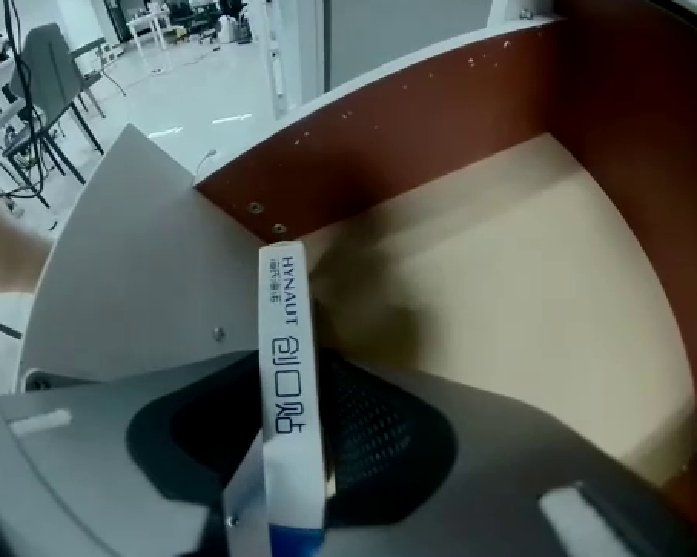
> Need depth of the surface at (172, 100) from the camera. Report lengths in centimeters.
around 122.8 centimeters
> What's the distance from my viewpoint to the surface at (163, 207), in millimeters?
around 93 millimeters
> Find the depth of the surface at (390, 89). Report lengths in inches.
around 3.9 inches
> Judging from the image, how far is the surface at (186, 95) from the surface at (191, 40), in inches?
around 96.1 inches
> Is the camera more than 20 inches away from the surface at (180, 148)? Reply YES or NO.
YES
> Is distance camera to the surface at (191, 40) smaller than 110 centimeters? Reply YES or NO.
NO
